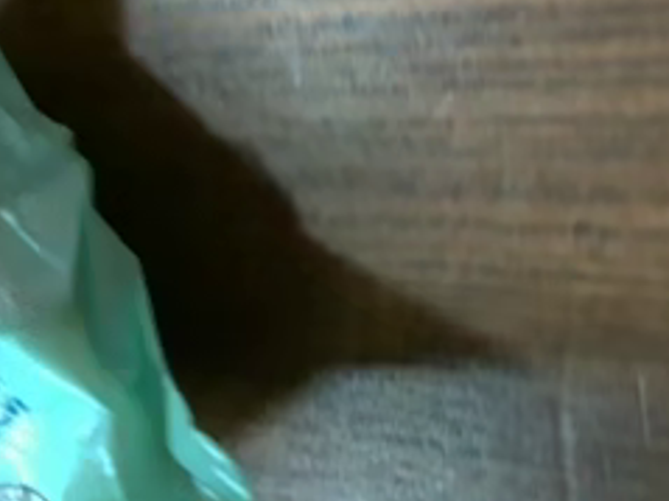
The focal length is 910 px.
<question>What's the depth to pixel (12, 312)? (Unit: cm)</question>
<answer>About 9.4cm.</answer>
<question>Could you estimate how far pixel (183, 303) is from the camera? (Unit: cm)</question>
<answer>Maybe 11.8cm.</answer>
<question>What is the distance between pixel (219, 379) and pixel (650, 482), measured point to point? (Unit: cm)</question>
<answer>Around 5.5cm.</answer>
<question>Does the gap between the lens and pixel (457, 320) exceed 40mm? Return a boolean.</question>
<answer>true</answer>
